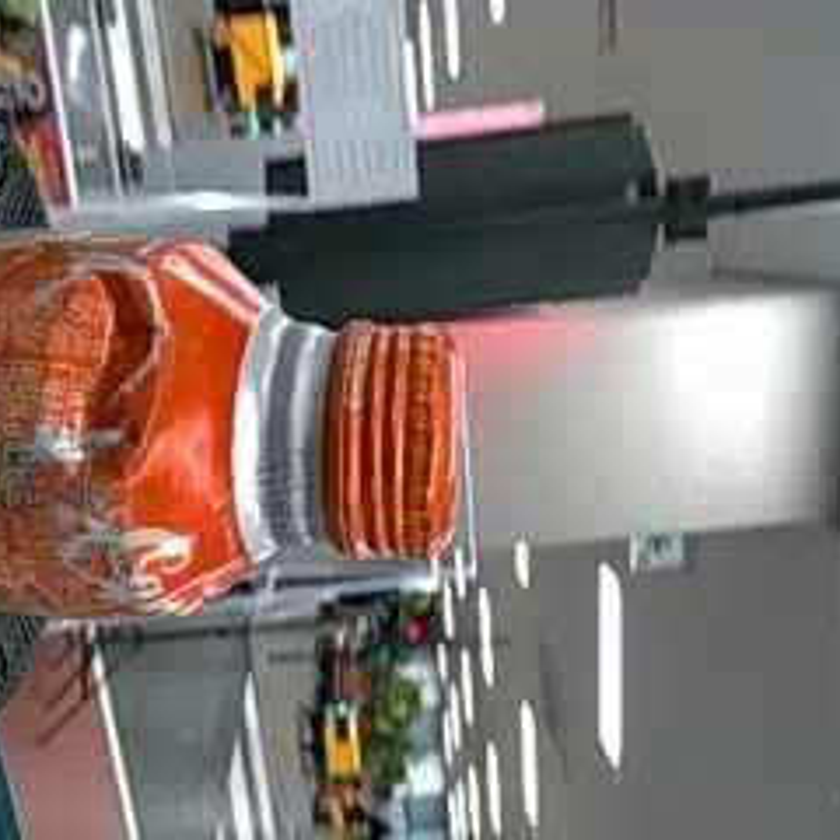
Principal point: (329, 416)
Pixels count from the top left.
<question>Measured from the camera, what are the coordinates of the orange-red bottle along x right, y up, z backward? Please use cm.</question>
<answer>(-4.6, -0.1, -11.5)</answer>
